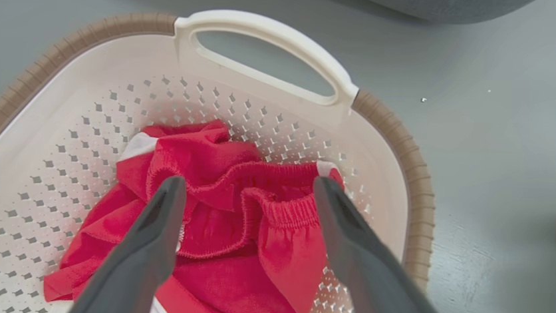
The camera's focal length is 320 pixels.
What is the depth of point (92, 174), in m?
0.27
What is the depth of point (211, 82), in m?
0.23
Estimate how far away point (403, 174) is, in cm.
17.3
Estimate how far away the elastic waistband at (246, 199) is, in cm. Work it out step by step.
Physical span ≈ 5.8 cm
Edge pixels: (236, 166), (258, 239)
Apparent span = √((258 - 236)² + (239 - 166)²) = 76 px
Distance from the camera = focal length × physical span / apparent span = 320 × 5.8 / 76 = 24.4 cm
